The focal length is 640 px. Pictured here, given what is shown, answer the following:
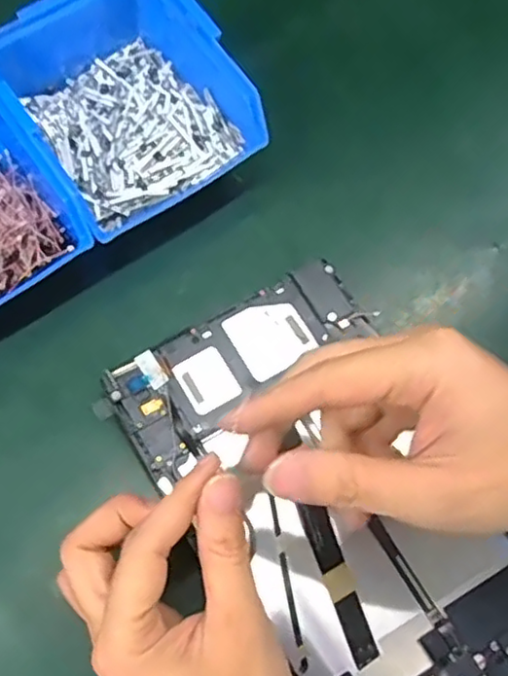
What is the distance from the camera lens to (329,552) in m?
0.331

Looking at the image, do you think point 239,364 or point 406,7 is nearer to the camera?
point 239,364

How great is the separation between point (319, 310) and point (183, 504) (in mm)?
163

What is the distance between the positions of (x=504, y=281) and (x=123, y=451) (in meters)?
0.261

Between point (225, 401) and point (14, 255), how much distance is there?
143 millimetres

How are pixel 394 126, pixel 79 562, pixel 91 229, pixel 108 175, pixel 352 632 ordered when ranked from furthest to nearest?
pixel 394 126
pixel 108 175
pixel 91 229
pixel 352 632
pixel 79 562

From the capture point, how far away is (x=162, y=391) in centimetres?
34.8

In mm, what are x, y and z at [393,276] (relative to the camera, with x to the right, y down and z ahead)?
(87, -38, 421)

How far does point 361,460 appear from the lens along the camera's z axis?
0.242 meters

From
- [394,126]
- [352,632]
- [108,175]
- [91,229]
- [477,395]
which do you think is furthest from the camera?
[394,126]

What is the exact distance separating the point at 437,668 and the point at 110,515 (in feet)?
0.594

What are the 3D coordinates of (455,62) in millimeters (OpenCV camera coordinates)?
(141, -193, 490)

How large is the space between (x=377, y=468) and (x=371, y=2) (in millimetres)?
383

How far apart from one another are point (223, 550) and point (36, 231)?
22.0cm

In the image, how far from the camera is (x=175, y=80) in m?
0.424

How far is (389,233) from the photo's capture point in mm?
433

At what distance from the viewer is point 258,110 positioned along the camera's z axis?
0.385 meters

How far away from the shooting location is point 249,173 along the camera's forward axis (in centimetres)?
43.2

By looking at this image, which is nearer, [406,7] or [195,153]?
[195,153]

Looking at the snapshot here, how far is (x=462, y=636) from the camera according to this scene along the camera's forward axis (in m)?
0.323

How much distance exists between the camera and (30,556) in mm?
340

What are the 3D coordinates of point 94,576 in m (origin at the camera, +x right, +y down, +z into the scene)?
(-0.069, 0.104, 0.266)

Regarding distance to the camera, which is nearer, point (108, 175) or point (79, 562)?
point (79, 562)
